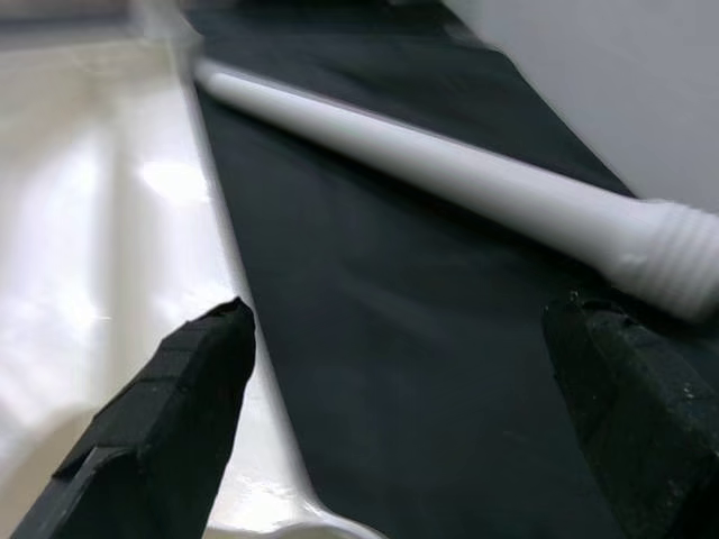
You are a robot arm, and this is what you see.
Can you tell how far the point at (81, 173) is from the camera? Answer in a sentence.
Seen from the camera, the point at (81, 173) lies at a depth of 0.326 meters.
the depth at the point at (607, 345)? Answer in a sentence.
The camera is separated from the point at (607, 345) by 0.078 meters.
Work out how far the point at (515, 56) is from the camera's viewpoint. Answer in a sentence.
Measured from the camera, the point at (515, 56) is 0.489 meters away.
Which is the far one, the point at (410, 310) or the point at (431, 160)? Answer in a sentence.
Given the point at (410, 310) and the point at (431, 160), the farther one from the lens is the point at (431, 160).
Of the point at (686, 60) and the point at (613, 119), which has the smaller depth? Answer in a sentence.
Depth-wise, of the point at (686, 60) and the point at (613, 119), the nearer is the point at (686, 60).
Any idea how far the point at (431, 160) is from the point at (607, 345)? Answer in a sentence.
The distance separating the point at (431, 160) and the point at (607, 345) is roughly 0.225 meters.
